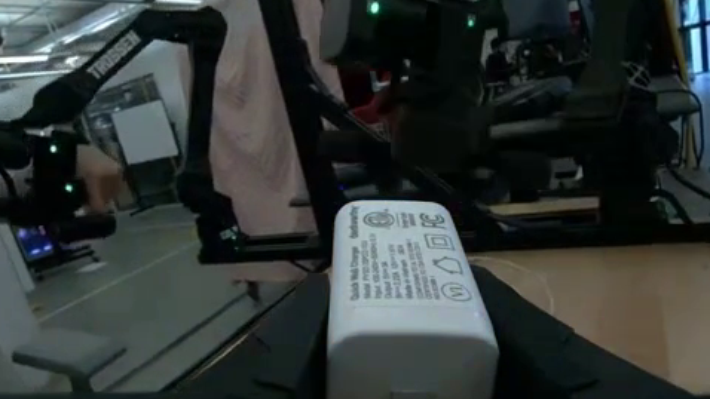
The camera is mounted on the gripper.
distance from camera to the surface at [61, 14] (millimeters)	4531
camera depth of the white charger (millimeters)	82
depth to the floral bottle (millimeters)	not in this picture
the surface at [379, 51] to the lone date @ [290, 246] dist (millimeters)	not visible
